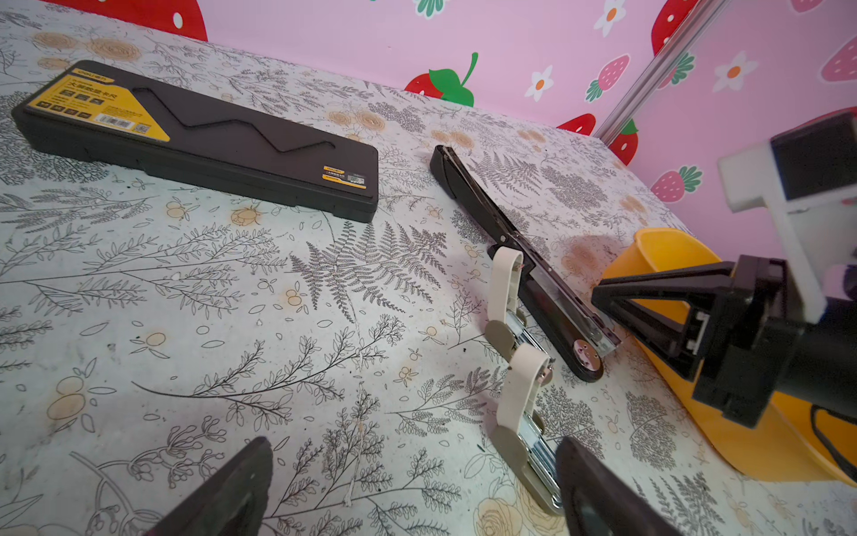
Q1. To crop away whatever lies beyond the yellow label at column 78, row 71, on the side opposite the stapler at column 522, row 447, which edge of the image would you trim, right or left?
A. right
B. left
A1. B

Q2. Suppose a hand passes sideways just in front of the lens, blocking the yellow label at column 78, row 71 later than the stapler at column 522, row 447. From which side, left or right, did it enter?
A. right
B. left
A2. A

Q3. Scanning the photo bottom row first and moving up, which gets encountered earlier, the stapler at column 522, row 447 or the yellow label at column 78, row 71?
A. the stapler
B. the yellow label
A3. A

